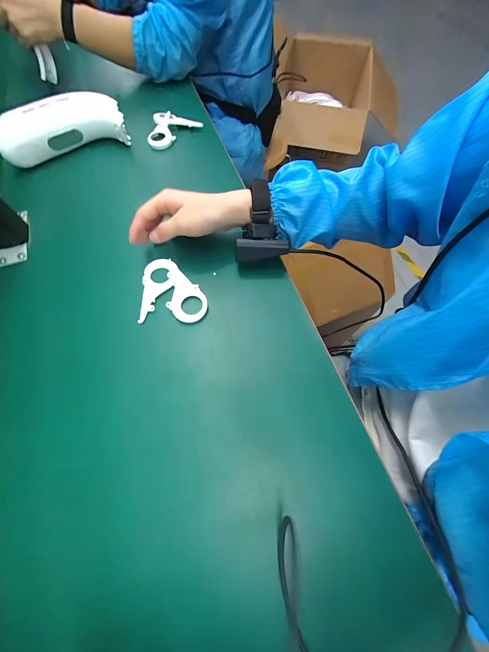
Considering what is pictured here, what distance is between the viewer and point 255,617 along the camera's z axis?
0.28 metres

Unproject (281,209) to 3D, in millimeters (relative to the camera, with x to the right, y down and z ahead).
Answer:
(45, -143, 311)

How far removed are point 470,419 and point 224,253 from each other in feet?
1.09

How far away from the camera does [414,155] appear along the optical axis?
244 mm

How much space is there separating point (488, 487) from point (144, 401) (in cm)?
46.2

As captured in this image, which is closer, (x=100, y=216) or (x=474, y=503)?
(x=474, y=503)

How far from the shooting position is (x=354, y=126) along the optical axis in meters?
1.17

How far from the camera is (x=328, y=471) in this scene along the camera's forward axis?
0.42 m

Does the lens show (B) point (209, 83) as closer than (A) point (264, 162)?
Yes

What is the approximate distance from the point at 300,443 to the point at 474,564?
26.1cm

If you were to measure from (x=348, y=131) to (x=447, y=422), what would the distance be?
1.43m

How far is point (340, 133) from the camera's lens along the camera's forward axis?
3.828ft

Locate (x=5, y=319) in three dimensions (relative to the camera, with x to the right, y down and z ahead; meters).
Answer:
(-0.355, -0.009, 0.374)

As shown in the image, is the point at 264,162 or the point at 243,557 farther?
the point at 264,162

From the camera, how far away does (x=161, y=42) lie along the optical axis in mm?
486

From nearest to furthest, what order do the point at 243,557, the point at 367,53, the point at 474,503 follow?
the point at 474,503
the point at 243,557
the point at 367,53

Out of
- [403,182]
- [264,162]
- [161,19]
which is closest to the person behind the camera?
[403,182]

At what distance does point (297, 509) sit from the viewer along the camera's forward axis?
38.4 centimetres

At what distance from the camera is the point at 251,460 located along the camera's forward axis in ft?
1.44

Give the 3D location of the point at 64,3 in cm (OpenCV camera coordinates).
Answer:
(-31.7, -56.8, 44.5)

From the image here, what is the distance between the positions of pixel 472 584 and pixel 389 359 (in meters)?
0.19

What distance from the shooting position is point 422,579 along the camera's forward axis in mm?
290

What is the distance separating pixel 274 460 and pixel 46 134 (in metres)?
0.68
